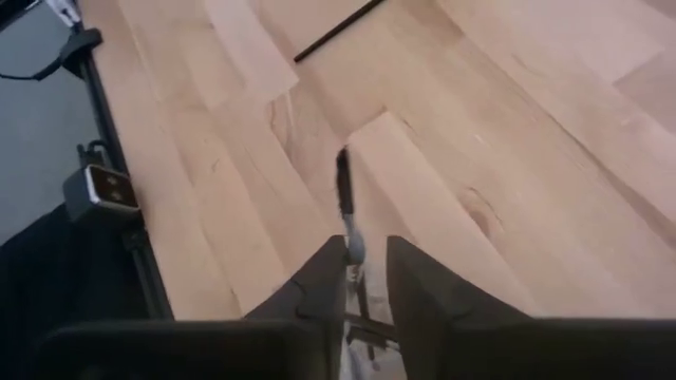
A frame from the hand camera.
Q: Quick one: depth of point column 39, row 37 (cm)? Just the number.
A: 48.7
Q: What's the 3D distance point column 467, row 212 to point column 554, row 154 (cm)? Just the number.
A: 7.4
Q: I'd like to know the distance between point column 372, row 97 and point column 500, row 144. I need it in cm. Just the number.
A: 11.1
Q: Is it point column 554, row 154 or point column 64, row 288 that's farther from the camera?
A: point column 64, row 288
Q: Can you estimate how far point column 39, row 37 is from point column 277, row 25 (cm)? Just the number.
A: 38.7
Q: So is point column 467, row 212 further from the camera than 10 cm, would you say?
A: yes
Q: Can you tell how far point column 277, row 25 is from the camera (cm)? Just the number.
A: 35.8
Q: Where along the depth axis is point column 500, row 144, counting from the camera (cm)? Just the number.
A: 25.7
